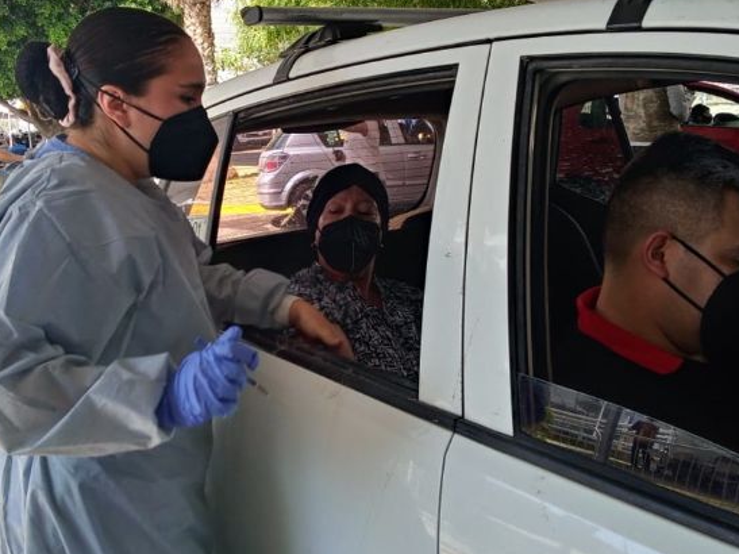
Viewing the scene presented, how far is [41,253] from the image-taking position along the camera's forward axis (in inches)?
47.3

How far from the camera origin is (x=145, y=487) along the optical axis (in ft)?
4.70

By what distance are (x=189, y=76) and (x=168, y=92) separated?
0.06m

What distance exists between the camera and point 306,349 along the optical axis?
168 cm

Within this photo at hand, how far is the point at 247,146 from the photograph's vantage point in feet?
7.35

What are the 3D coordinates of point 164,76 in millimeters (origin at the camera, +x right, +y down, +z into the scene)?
(-419, -410, 1448)

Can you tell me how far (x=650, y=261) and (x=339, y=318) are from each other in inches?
33.4

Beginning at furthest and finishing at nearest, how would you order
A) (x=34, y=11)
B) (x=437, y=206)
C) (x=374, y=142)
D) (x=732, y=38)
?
1. (x=34, y=11)
2. (x=374, y=142)
3. (x=437, y=206)
4. (x=732, y=38)

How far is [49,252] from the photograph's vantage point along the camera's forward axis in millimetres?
1208

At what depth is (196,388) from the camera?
117cm

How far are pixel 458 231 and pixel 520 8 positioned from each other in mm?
435

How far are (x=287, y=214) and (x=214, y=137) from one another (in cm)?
121

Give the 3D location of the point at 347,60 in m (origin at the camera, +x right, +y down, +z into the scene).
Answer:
(-0.05, -0.50, 1.66)

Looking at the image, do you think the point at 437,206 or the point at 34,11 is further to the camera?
the point at 34,11

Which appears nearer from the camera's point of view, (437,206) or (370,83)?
(437,206)

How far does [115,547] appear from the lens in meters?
1.40

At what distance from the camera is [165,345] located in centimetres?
138

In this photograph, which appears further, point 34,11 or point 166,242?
point 34,11

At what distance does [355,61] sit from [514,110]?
1.71ft

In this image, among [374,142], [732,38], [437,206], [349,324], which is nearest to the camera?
[732,38]

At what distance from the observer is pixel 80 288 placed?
1.24 m

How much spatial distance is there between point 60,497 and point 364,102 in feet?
3.87

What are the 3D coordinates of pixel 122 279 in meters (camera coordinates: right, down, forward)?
(-0.45, 0.00, 1.28)
